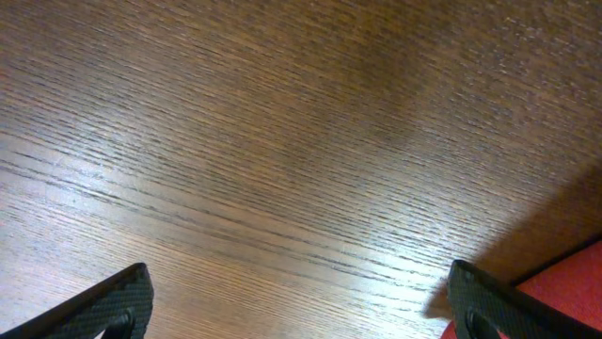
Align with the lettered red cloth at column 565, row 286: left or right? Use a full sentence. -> To bring the tool in line with the lettered red cloth at column 565, row 286, nudge it right.
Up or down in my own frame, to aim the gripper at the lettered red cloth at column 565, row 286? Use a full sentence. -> To aim directly at the lettered red cloth at column 565, row 286, the end effector must shift, in its own frame, down.
